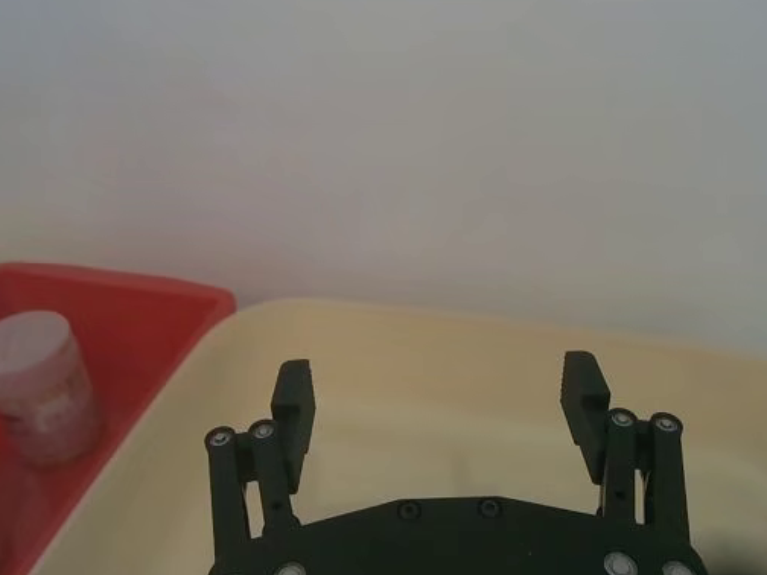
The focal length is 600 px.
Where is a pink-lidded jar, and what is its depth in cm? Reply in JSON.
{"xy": [25, 361], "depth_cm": 31.1}
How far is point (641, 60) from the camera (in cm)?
34.9
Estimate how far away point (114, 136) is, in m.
0.435
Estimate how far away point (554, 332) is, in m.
0.351
